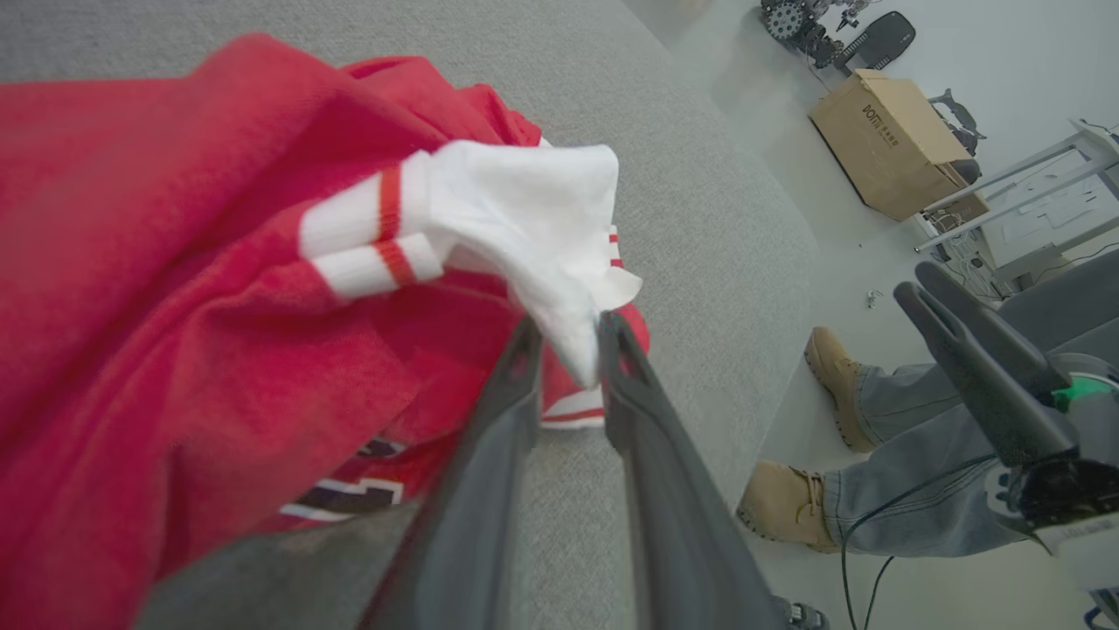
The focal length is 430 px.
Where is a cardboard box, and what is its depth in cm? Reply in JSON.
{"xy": [891, 139], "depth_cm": 173.2}
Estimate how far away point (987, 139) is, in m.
2.670
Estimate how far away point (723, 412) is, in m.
0.235
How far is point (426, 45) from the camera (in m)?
0.220
